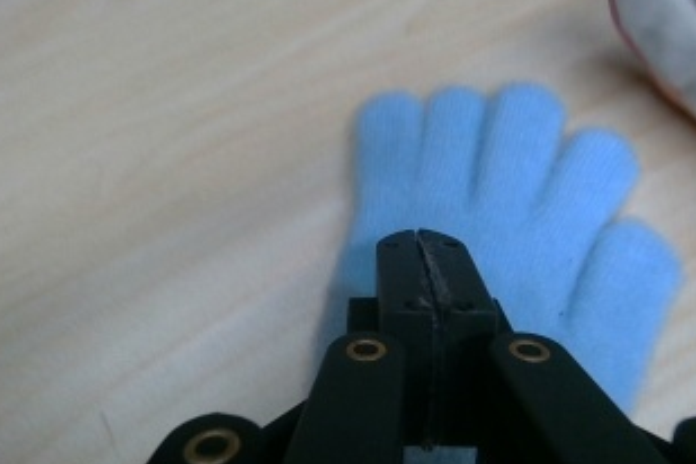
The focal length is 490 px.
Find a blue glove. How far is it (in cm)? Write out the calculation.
Position in the image: (474, 172)
Edges: (356, 198), (679, 270)
Apparent size = √((679 − 356)² + (270 − 198)²) = 331 px
Actual size ≈ 8.2 cm
Distance from the camera = focal length × actual size / apparent size = 490 × 8.2 / 331 = 12.1 cm
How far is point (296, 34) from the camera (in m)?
0.155
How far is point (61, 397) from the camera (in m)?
0.121
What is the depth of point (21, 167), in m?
0.144
